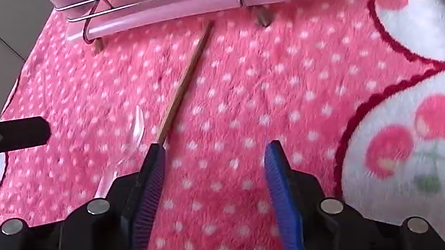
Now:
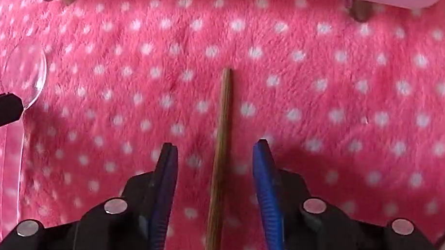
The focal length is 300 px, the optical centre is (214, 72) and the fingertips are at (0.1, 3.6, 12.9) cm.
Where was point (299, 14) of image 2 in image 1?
[230, 29]
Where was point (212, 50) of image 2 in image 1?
[182, 56]
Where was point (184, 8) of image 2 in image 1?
[168, 39]
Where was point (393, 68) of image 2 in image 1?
[285, 41]
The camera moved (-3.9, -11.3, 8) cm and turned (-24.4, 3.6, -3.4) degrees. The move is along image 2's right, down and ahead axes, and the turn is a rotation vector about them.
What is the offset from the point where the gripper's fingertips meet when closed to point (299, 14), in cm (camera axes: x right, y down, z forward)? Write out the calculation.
Match in image 1: (230, 29)
Lens distortion: small
Without the rotation = (230, 29) rotated by (24.4, -3.6, 3.4) degrees = (219, -119)
Disparity in y = -119 − 14 = -133 px
Pixels from centre = -119 − 72 = -191 px
Depth = (focal length × move down − pixels from centre × move ahead) / disparity = (300 × (-11.3) − (-191) × 8) / (-133) = (-3390 − (-1528)) / (-133) = -1862 / (-133) = 14.0 cm
Right of the camera ≈ 4.1 cm
Down from the camera ≈ -2.8 cm
Offset = (right, down, depth) − fingertips = (4.1, -2.8, 14.0) − (0.1, 3.6, 12.9) = (4.0, -6.4, 1.1) cm
Would the fingertips close on that exact spot? no
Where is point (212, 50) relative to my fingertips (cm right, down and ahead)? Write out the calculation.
Match in image 1: (182, 56)
Lens distortion: small
Without the rotation = (182, 56) rotated by (24.4, -3.6, 3.4) degrees = (162, -88)
Disparity in y = -88 − 50 = -138 px
Pixels from centre = -88 − 72 = -160 px
Depth = (focal length × move down − pixels from centre × move ahead) / disparity = (300 × (-11.3) − (-160) × 8) / (-138) = (-3390 − (-1280)) / (-138) = -2110 / (-138) = 15.3 cm
Right of the camera = (x − centre x) × depth / focal length = (212 − 214) × 15.3 / 300 = -0.1 cm
Down from the camera = (y − centre y) × depth / focal length = (50 − 72) × 15.3 / 300 = -1.1 cm
Offset = (right, down, depth) − fingertips = (-0.1, -1.1, 15.3) − (0.1, 3.6, 12.9) = (-0.2, -4.7, 2.4) cm
Would the fingertips close on that exact spot? no
